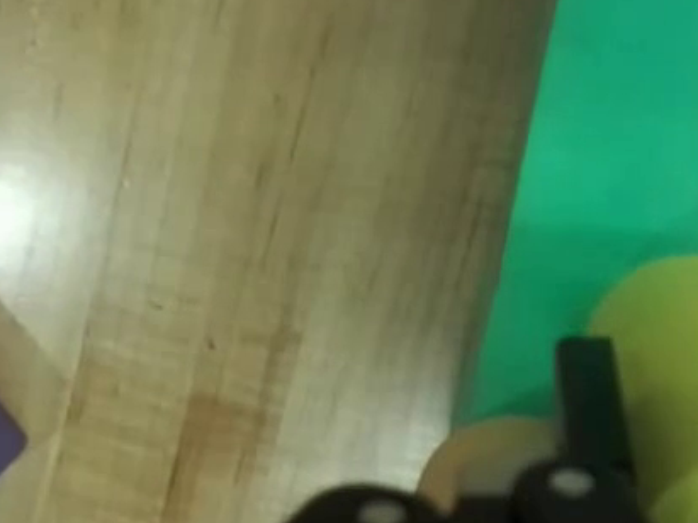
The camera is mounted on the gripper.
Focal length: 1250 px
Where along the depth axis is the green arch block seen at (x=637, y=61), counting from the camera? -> Around 8.3 inches.
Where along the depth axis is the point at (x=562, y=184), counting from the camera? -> Around 8.6 inches.
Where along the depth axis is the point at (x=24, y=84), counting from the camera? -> Around 12.3 inches.
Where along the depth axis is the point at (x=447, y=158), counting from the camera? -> Around 11.8 inches.
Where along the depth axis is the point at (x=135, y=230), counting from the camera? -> Around 12.5 inches.
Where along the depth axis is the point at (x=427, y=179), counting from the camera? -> Around 11.9 inches.
